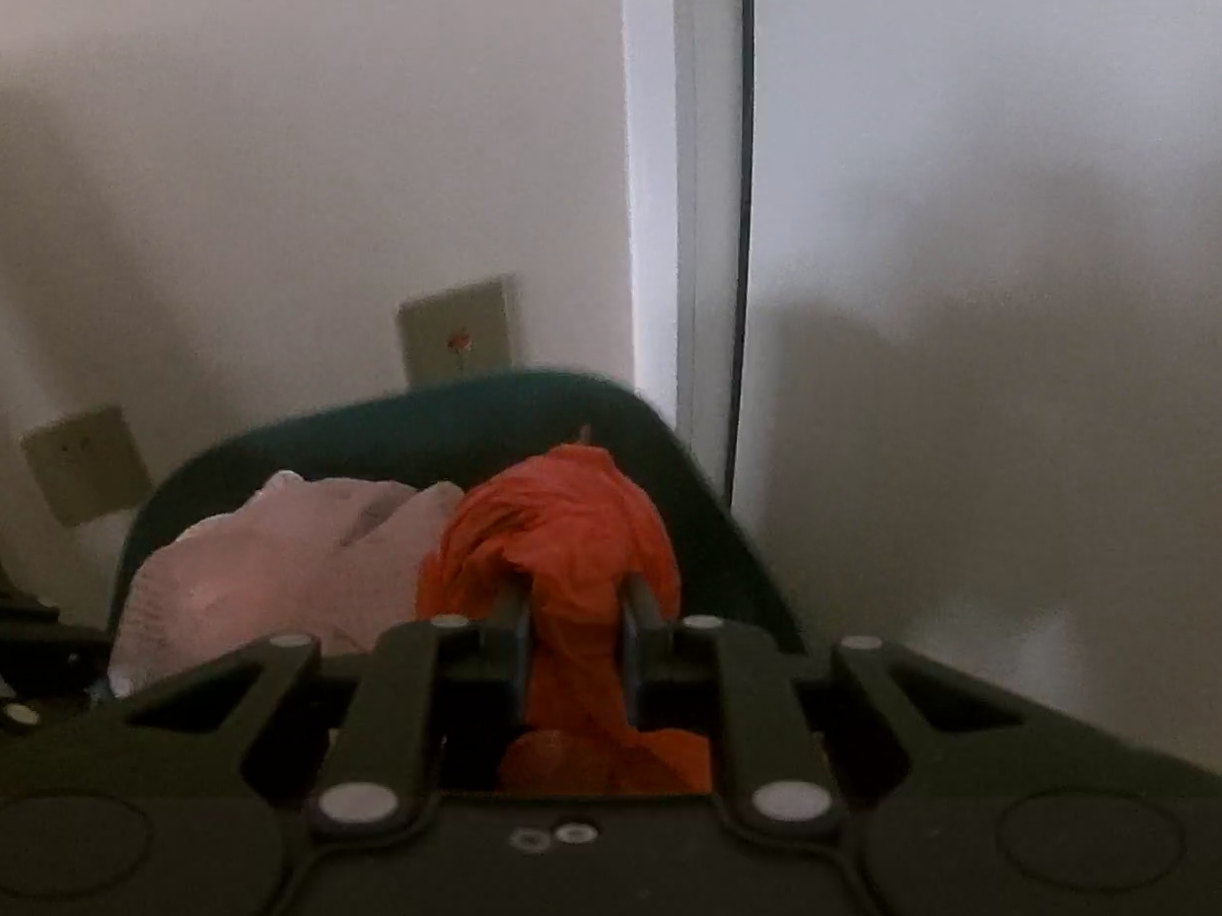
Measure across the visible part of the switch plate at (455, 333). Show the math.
Real size ≈ 9.2 cm
Opposite edges: (403, 345), (514, 321)
Size in the image = √((514 - 403)² + (345 - 321)²) = 114 px
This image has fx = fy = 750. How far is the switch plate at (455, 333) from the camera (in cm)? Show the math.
Distance from the camera = focal length · real size / size in the image = 750 · 9.2 / 114 = 60.5 cm
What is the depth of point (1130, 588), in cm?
31.1
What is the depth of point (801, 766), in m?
0.07
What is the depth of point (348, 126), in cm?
46.2
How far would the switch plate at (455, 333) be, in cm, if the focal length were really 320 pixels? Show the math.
Distance from the camera = focal length · real size / size in the image = 320 · 9.2 / 114 = 25.8 cm
